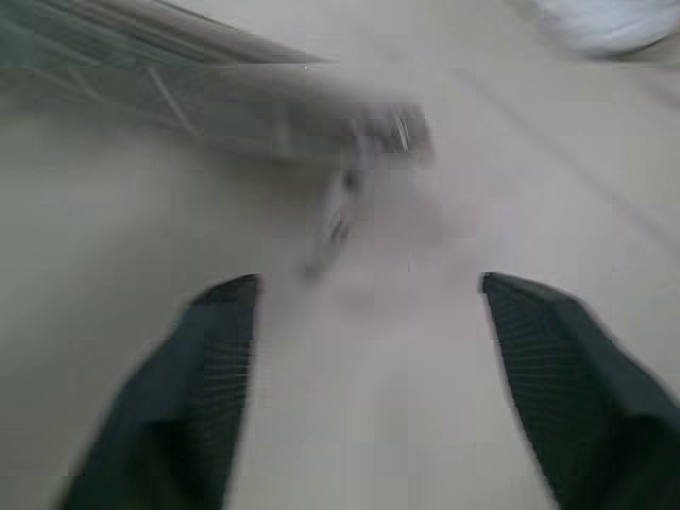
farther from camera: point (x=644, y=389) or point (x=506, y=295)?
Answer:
point (x=506, y=295)
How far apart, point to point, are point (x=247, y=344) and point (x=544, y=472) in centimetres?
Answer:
5.9 cm
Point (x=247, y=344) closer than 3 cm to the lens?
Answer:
no
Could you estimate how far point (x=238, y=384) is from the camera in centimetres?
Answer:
7.7 cm
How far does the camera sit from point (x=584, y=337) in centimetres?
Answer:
6.7 cm
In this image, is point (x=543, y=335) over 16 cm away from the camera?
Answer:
no
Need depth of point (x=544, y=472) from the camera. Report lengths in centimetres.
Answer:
7.3 cm
